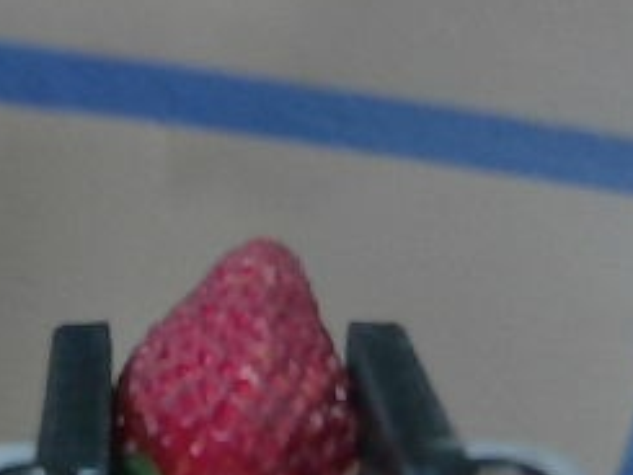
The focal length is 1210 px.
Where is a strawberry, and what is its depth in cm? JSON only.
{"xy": [231, 401], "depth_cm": 13.4}
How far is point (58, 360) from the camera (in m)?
0.145
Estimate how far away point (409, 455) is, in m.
0.122
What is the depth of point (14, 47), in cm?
18.5
